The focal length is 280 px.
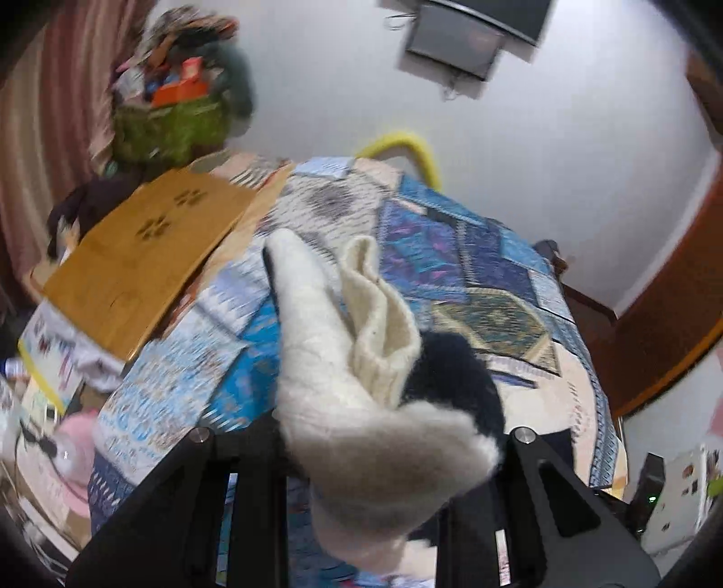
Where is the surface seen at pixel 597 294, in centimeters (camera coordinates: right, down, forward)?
(190.7, 2.2, 165.3)

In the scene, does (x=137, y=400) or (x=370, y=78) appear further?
(x=370, y=78)

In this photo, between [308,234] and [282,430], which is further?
[308,234]

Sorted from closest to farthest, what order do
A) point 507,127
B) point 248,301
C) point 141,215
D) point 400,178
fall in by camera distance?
point 248,301, point 141,215, point 400,178, point 507,127

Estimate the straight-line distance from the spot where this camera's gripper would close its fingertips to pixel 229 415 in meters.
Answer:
0.216

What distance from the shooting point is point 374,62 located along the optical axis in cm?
98.4

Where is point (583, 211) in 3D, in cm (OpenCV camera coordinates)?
(136.7, -49.5, 126.1)

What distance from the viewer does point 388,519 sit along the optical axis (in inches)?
2.45

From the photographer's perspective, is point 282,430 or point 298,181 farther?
point 298,181

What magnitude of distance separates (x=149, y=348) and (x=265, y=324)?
18.0 cm

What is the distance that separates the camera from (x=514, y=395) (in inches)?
11.55

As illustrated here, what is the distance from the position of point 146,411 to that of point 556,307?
2.634 ft

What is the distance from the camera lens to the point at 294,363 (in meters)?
0.083

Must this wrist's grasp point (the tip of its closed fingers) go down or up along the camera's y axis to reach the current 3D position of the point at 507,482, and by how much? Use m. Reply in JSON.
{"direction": "down", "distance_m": 0.021}

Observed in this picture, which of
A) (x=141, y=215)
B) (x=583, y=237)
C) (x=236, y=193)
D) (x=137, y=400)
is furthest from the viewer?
(x=583, y=237)

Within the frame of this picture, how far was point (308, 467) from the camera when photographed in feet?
0.218

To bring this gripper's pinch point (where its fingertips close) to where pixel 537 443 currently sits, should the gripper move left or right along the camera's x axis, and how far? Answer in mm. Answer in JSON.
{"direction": "right", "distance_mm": 54}

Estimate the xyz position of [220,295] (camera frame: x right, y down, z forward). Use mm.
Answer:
(-211, 6, 373)

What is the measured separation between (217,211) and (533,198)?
5.112 feet

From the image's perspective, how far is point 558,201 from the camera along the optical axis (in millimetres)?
1272

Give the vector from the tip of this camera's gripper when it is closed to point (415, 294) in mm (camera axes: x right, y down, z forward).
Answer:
(89, -30, 334)

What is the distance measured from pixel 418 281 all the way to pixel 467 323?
14.2cm

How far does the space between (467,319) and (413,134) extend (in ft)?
3.828

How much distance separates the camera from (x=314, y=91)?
112.4cm

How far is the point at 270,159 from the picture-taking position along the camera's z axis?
0.836 m

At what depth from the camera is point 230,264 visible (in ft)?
1.275

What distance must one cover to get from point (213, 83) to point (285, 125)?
482 millimetres
